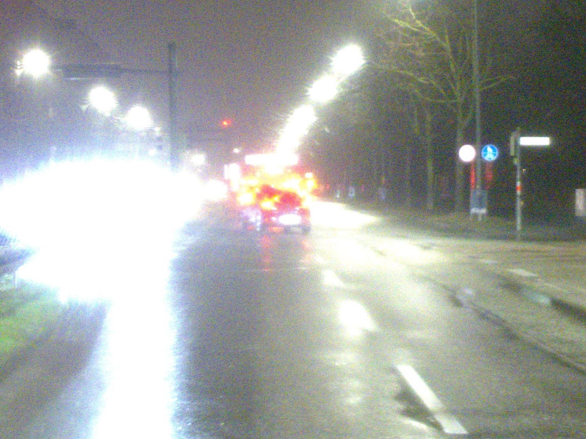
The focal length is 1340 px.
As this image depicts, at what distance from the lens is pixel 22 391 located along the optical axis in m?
10.1

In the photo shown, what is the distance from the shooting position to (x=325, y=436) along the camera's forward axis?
848 centimetres

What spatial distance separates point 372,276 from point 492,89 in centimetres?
3149

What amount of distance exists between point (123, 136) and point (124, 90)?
146 centimetres

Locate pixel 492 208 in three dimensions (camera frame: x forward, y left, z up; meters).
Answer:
(52.79, -7.83, 0.41)

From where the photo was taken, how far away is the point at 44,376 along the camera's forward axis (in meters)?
11.0

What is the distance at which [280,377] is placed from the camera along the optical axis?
435 inches

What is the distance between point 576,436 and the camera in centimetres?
859

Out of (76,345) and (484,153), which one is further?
(484,153)

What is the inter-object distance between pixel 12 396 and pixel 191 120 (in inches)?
1283

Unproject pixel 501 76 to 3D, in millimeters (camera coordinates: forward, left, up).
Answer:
(56296, -8708, 5928)

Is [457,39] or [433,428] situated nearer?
[433,428]

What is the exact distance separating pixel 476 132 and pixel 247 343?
4070cm

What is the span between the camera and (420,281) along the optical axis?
21.4m

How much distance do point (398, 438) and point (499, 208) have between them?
44922mm

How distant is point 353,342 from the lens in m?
13.3

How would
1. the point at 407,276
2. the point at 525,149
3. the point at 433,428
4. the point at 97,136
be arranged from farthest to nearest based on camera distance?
1. the point at 525,149
2. the point at 97,136
3. the point at 407,276
4. the point at 433,428

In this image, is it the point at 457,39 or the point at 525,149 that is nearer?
the point at 525,149

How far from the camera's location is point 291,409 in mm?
9462

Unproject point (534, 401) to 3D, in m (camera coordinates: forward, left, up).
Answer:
(9.88, -1.77, -1.33)

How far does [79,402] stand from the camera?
9.73m

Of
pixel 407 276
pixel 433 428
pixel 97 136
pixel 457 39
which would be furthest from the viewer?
pixel 457 39

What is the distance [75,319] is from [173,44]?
28.6 meters
